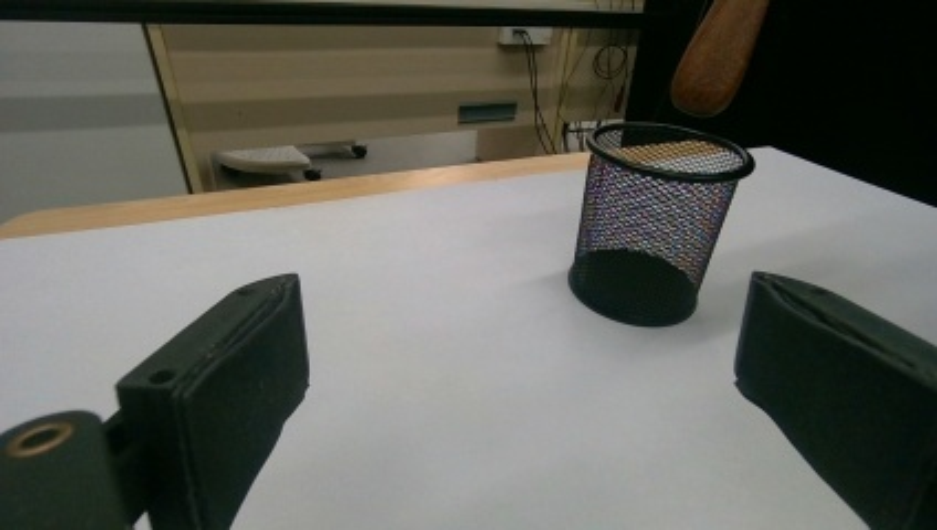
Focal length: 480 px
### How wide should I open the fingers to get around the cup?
~3.0 in.

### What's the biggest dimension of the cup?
~4.9 in.

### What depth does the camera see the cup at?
~10.0 in.

